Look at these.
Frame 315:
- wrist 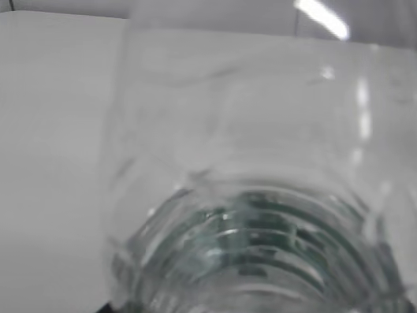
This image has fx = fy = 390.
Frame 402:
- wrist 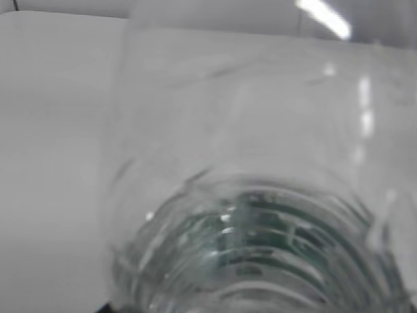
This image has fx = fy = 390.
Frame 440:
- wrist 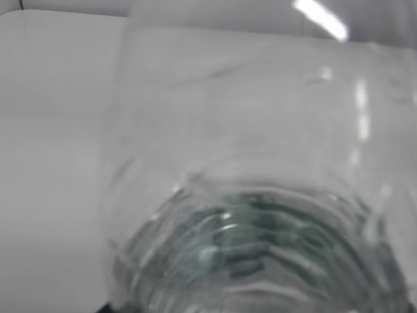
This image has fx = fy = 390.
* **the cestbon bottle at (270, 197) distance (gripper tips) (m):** 0.114
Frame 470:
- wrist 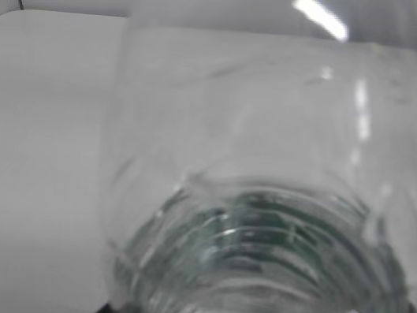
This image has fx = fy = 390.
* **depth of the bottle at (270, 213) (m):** 0.208
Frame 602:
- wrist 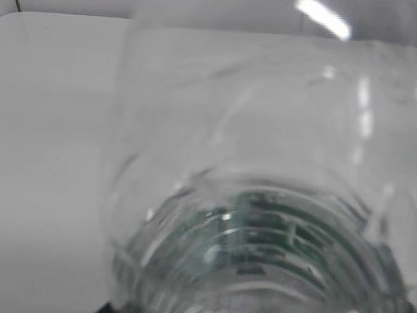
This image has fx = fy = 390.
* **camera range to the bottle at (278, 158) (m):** 0.282
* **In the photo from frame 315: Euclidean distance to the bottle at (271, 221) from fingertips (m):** 0.079
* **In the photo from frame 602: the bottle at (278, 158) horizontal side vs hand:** right
